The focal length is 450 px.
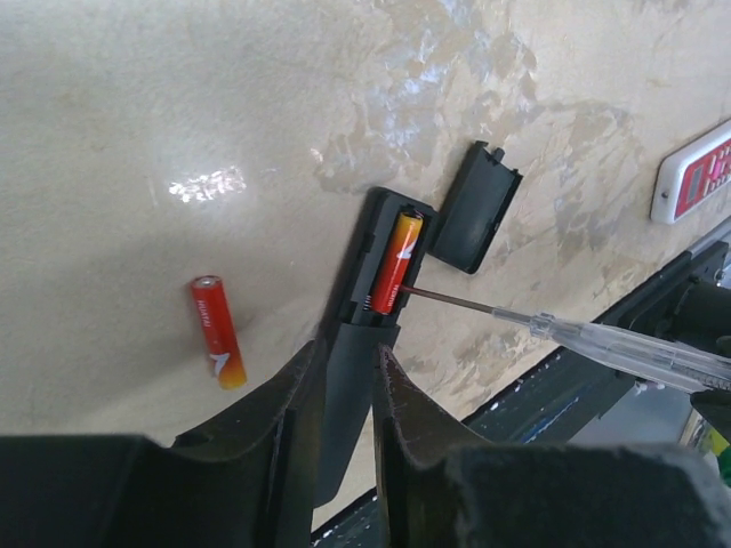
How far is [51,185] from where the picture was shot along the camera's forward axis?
0.381 feet

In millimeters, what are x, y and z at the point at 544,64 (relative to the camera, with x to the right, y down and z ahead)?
(83, -103, 214)

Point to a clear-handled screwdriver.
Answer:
(617, 344)

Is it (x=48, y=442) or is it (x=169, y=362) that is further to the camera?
(x=169, y=362)

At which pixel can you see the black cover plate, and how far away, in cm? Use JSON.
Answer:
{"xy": [474, 209], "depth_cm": 21.3}

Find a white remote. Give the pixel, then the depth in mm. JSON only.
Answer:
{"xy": [698, 171], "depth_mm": 336}

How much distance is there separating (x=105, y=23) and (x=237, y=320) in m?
0.097

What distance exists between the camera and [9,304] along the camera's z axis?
12.0 centimetres

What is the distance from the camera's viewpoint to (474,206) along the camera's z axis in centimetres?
21.2

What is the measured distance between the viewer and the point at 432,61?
6.87 inches

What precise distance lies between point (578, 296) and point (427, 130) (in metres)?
0.204

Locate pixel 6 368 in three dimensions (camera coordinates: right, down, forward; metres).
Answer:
(-0.104, 0.026, 0.125)

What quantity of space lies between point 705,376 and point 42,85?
0.197 meters

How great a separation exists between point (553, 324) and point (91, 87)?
161mm

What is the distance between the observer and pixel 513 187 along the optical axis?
22.3 centimetres

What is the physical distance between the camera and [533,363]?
1.060 ft

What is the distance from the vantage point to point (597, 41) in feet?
0.763

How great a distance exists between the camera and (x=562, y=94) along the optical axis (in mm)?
231

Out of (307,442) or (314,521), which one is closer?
(307,442)

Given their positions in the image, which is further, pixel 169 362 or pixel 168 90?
pixel 169 362

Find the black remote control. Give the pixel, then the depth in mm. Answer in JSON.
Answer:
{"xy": [348, 377], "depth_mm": 195}
